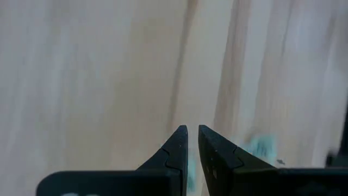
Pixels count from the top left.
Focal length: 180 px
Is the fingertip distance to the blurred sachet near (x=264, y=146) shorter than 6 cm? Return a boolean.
False
